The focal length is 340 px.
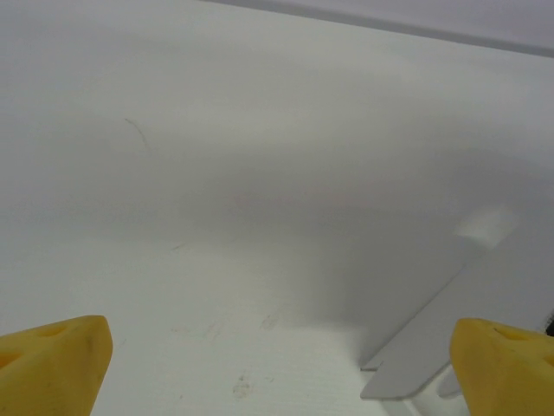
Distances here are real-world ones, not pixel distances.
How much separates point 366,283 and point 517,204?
0.673ft

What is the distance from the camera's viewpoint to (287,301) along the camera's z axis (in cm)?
29.3

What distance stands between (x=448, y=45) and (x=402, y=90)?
123 millimetres

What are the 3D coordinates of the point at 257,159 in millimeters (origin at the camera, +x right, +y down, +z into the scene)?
(-17, -50, 348)

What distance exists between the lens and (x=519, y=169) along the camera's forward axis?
1.278ft

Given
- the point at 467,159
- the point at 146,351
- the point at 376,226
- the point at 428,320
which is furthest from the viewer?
the point at 467,159

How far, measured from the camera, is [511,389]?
70 mm

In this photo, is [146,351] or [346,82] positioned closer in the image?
[146,351]

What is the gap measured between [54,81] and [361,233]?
1.161 feet

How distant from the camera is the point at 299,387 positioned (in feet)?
0.875

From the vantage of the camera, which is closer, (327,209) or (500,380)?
(500,380)

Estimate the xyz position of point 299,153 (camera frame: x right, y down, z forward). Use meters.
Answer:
(0.026, -0.057, 0.357)

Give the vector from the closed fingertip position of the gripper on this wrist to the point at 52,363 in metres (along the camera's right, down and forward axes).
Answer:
(-0.049, -0.001, -0.021)

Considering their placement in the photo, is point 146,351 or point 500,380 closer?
point 500,380

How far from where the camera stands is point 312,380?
270 millimetres

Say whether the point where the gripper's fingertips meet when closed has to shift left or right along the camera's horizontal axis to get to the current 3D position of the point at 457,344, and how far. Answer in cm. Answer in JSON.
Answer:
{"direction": "right", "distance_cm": 4.7}

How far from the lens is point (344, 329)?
29.0 centimetres

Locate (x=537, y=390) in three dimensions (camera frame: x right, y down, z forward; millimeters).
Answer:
(50, 34, 64)

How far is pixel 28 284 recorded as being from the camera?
0.270 metres

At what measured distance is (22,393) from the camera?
0.211ft

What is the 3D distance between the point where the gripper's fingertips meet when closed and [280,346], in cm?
20.0

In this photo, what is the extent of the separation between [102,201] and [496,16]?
56.2cm

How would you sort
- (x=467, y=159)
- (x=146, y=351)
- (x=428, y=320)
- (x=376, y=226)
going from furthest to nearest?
(x=467, y=159) > (x=376, y=226) > (x=428, y=320) > (x=146, y=351)

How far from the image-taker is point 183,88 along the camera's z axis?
37.1 centimetres

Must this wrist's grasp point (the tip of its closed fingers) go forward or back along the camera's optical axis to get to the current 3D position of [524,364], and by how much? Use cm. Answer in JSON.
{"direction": "back", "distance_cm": 2.7}

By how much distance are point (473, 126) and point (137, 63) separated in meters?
0.400

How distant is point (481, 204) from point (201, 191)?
0.971ft
